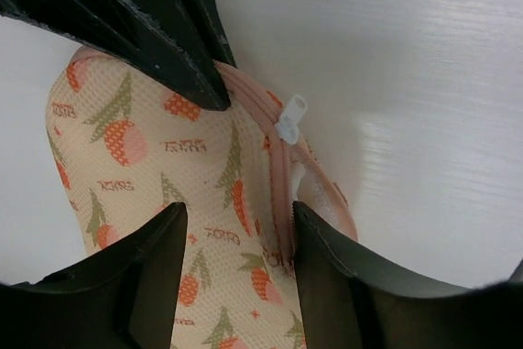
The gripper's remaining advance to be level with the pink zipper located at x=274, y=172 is 8 mm.
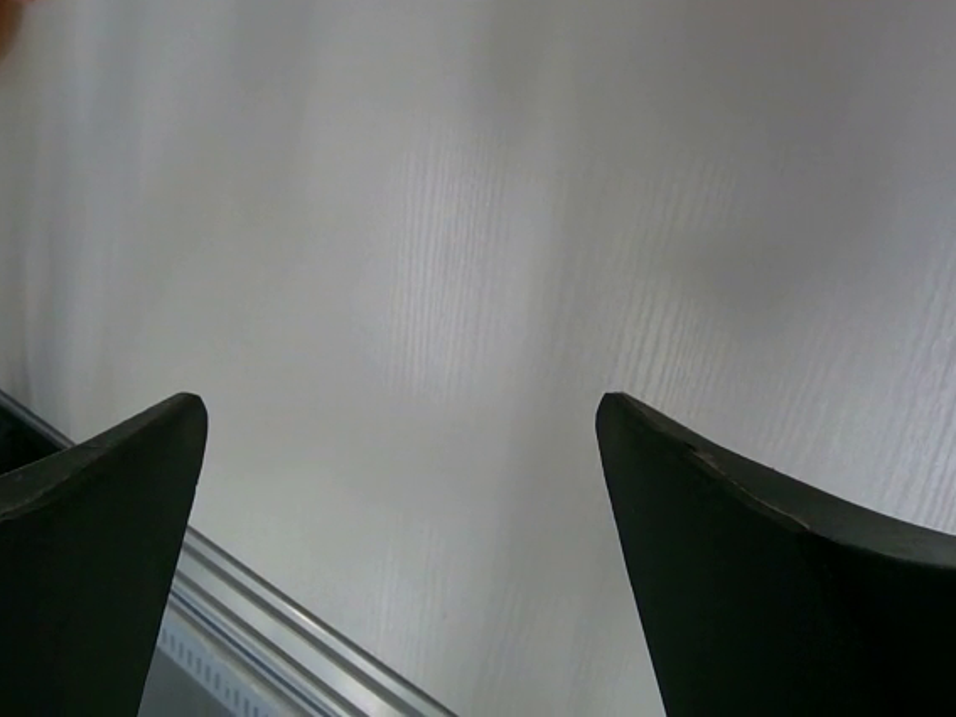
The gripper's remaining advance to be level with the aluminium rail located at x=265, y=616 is 54 mm.
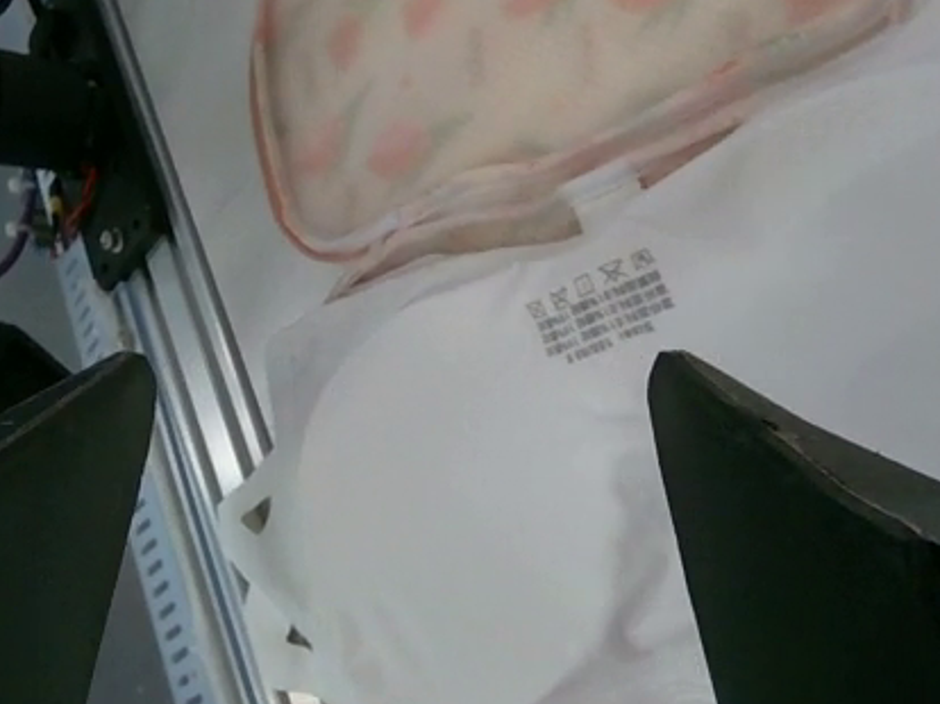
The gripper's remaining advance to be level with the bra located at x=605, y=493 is 16 mm.
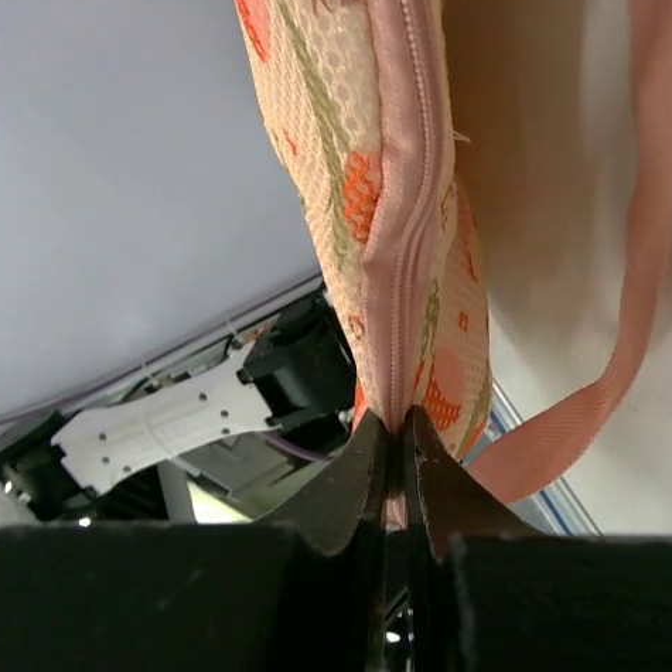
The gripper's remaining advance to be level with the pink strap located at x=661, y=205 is 15 mm.
